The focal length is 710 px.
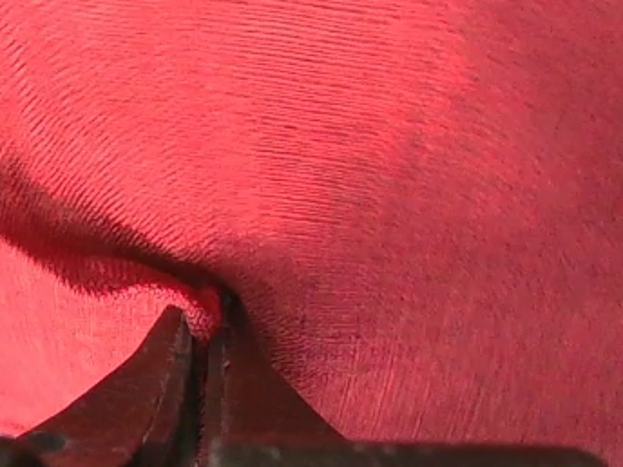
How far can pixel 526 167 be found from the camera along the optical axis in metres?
0.109

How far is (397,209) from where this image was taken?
11.7cm

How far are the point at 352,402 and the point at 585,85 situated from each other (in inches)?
3.05

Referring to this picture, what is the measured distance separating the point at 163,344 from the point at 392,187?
0.044 meters

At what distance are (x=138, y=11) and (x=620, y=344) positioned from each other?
9.7 cm

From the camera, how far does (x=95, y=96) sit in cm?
11.8

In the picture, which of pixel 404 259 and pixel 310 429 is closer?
pixel 310 429

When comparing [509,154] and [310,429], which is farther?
[509,154]

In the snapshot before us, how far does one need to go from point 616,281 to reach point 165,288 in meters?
0.077

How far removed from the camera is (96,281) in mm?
140

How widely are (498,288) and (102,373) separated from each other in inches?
3.47

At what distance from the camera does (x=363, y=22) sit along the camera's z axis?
3.95 inches

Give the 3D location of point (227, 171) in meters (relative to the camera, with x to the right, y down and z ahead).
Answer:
(-0.014, -0.011, 0.119)

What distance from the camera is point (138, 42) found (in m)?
0.110

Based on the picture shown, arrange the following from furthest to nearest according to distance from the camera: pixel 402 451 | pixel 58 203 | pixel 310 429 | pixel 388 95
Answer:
pixel 58 203, pixel 388 95, pixel 310 429, pixel 402 451

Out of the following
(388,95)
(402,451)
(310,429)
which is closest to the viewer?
(402,451)

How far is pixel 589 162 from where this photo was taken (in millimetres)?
106

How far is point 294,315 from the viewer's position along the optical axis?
0.442 feet

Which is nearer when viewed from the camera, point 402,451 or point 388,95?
point 402,451

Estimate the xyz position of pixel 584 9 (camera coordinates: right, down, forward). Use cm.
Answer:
(3.4, -2.8, 9.4)

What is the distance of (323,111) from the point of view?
0.109 metres

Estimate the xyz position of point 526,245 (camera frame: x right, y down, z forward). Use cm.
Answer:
(3.4, 0.2, 11.7)

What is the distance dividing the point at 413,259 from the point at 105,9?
0.213 ft
